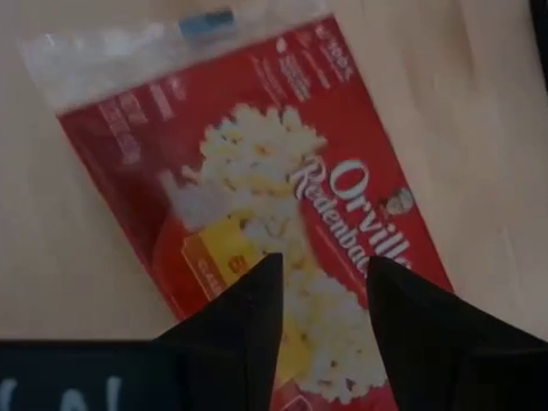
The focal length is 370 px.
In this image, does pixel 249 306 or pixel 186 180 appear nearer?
pixel 249 306

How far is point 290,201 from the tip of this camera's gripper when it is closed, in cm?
3.9

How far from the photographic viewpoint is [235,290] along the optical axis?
3.16 inches

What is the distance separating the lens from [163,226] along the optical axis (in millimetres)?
122

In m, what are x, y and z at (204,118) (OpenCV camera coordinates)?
(-0.024, -0.030, 0.130)

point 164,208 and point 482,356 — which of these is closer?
point 482,356

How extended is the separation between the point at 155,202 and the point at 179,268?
23mm

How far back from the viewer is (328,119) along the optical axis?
0.148 m

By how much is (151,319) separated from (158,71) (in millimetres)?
87

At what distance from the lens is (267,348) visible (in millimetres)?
76

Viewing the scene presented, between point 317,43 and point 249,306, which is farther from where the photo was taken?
point 317,43

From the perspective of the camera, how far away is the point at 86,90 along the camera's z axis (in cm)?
12.1

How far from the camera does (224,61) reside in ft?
0.442

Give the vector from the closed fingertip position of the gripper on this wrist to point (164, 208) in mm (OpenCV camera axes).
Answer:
(-52, -19, 14)

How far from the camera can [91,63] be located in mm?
123

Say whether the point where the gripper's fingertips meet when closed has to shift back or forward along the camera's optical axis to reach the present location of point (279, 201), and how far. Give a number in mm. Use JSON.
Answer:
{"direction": "forward", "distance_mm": 29}

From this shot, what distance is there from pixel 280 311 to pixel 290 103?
3.25 inches

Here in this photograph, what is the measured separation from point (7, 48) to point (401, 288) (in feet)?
0.442

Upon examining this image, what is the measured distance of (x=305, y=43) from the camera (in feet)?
0.488

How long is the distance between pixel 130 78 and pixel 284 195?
0.065 meters

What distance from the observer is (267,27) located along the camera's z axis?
14.3 cm

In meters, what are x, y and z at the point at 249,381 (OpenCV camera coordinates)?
(-0.004, 0.028, 0.059)

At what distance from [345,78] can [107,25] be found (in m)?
0.090

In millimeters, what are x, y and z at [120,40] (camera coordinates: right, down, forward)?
(-51, -55, 127)
